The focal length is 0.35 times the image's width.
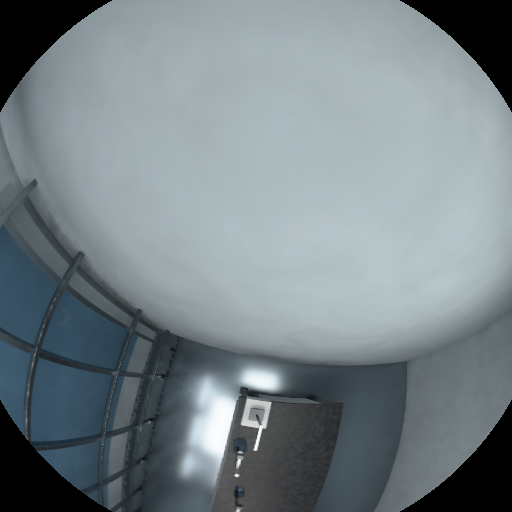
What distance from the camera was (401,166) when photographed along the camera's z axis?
7.19 inches

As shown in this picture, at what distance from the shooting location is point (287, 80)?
0.14 metres

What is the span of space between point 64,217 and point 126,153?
0.71 metres

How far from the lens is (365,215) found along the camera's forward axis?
273 millimetres

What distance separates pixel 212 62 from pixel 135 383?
2.93 metres

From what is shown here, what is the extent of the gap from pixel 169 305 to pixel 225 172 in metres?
0.99

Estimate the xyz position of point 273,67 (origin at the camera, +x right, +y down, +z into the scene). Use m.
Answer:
(0.022, -0.232, 0.127)

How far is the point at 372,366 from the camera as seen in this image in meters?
2.18

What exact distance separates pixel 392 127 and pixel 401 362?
399.9 cm

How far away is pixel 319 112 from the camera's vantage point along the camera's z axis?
166 mm

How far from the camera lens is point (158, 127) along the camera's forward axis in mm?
208

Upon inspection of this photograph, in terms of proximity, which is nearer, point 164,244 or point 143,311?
point 164,244

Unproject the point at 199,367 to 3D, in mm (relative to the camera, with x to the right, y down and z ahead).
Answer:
(-823, 1625, 2135)

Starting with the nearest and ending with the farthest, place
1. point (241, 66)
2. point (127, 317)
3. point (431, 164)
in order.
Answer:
1. point (241, 66)
2. point (431, 164)
3. point (127, 317)

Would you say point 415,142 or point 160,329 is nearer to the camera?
point 415,142

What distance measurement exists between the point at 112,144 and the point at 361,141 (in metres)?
0.45

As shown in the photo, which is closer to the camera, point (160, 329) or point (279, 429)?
point (279, 429)

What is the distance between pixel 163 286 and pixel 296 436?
1816mm

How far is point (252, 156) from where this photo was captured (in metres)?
0.24

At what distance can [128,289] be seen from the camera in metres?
1.01

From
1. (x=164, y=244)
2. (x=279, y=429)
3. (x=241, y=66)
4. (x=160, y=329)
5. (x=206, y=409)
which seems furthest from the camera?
(x=160, y=329)

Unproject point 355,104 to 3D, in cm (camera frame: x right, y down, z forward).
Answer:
(12.8, -19.4, 14.2)

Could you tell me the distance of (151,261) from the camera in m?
0.57
